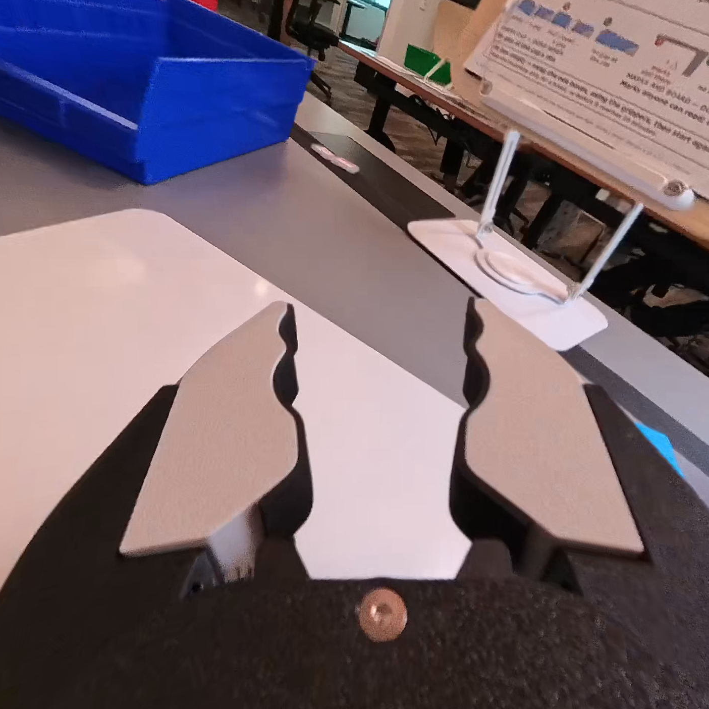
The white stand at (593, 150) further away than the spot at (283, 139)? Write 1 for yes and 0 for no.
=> 0
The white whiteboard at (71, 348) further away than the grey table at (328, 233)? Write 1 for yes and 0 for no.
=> 0
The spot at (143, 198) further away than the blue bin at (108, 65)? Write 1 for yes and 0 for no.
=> 0
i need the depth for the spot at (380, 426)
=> 24.5cm
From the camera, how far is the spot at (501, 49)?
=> 36.3cm
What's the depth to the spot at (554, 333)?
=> 39.0cm
